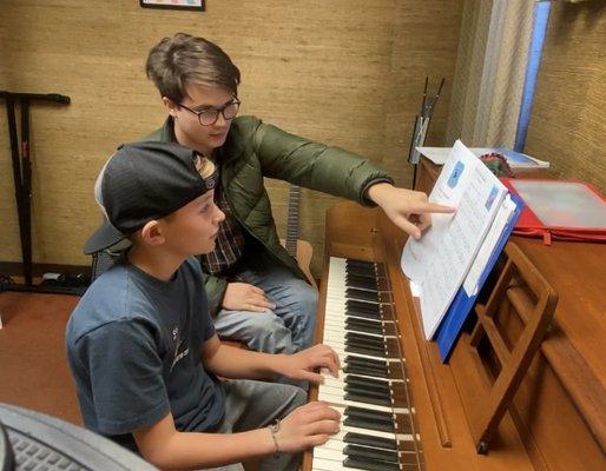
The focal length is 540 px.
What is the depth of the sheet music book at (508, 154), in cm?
159.2
